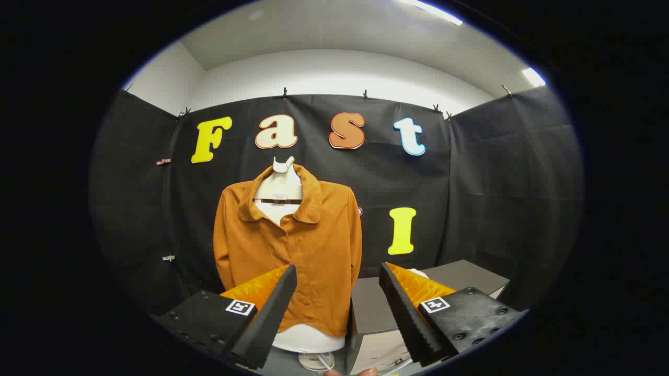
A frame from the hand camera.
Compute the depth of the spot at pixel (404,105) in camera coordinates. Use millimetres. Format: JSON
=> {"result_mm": 911}
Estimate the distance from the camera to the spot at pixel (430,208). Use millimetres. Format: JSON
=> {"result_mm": 916}
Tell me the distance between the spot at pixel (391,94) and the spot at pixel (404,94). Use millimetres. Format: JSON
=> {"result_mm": 111}
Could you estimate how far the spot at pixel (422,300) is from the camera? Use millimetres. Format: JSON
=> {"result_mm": 73}
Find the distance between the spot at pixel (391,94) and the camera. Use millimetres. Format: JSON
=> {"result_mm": 920}
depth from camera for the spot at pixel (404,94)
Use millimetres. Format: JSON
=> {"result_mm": 933}
